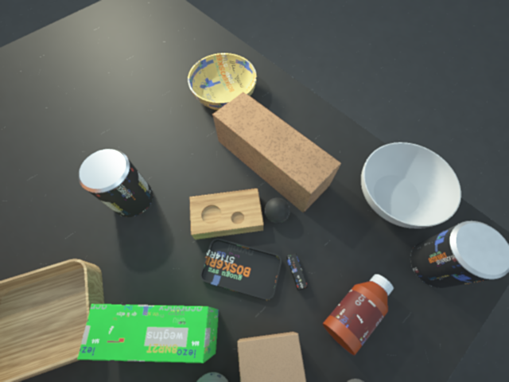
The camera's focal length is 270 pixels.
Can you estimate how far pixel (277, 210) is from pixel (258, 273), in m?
0.105 m
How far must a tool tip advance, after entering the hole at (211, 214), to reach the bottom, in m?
0.005 m
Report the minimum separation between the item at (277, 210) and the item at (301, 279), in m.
0.055 m
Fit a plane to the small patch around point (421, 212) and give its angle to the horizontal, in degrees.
35°
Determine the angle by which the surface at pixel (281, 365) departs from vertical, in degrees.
90°
